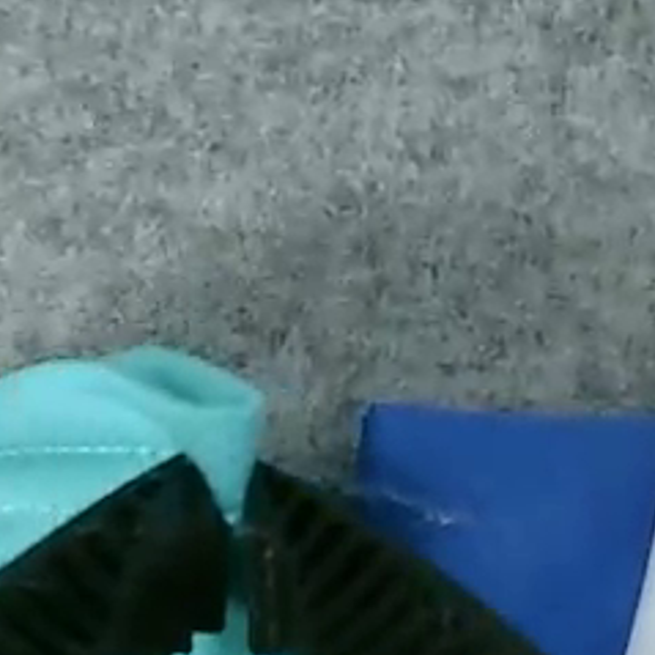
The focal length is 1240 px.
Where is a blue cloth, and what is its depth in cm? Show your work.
Location: (530, 508)
Edge pixels: (357, 495), (645, 561)
Span in pixels = sqrt((645 - 357)^2 + (561 - 495)^2) = 295 px
Real span: about 4.0 cm
Depth = focal length * real span / span in pixels = 1240 * 4.0 / 295 = 16.8 cm
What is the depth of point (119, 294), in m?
0.176
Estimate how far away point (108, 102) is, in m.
0.175
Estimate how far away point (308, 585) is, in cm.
11.6
